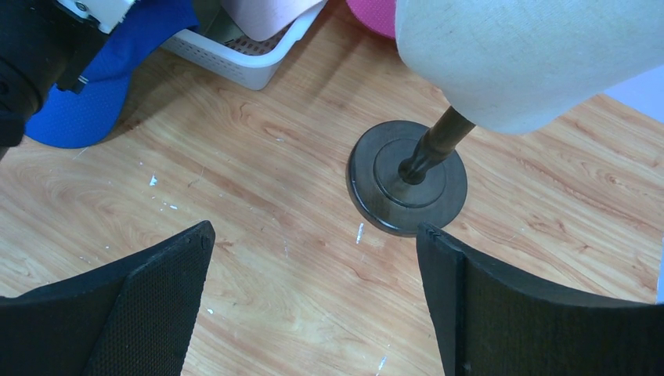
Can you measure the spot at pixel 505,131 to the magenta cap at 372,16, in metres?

0.264 m.

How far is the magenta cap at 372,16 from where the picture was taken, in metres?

0.417 m.

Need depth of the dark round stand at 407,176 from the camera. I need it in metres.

0.401 m.

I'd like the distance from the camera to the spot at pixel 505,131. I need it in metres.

0.231 m.

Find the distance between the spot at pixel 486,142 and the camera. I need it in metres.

0.479 m.

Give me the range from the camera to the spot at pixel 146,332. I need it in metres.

0.093 m.

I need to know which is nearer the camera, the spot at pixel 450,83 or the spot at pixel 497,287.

The spot at pixel 497,287.

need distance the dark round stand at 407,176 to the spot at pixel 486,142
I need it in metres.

0.161 m.

